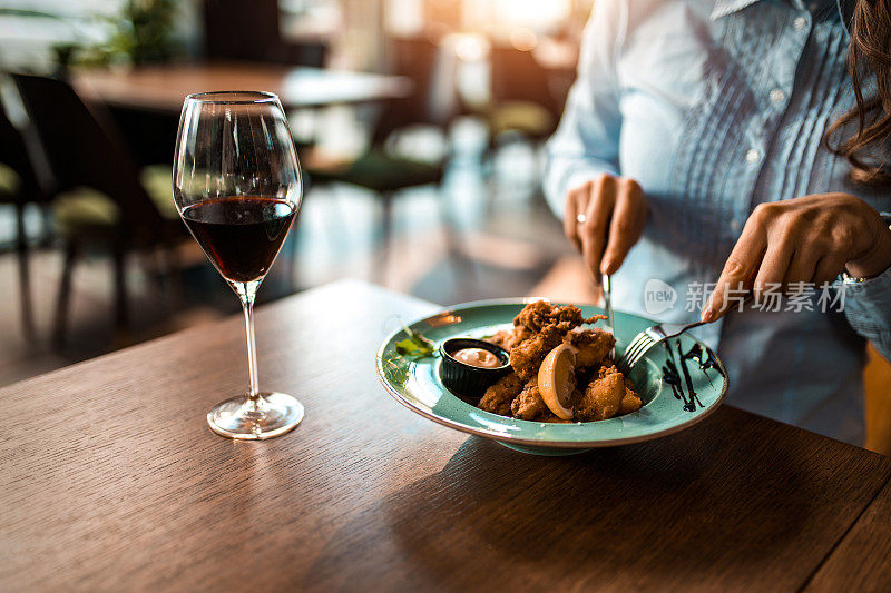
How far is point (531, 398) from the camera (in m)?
0.614
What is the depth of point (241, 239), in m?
0.616
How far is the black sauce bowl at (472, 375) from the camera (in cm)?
66.7
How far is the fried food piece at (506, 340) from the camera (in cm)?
73.9
